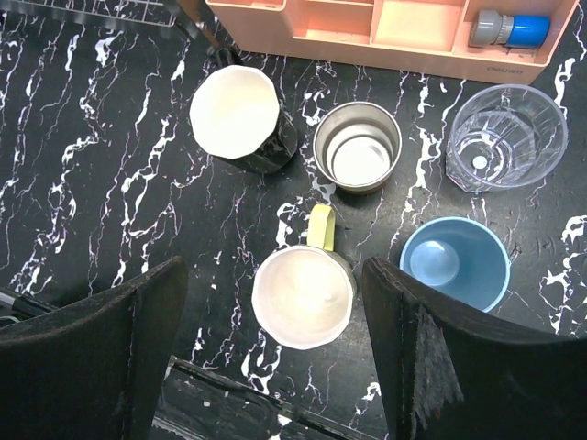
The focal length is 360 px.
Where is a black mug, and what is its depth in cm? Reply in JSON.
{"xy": [241, 126], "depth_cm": 31.4}
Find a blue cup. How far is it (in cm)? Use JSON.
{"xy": [453, 254], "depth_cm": 36.3}
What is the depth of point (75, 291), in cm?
47.4
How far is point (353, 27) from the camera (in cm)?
38.2
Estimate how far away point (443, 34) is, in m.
0.357
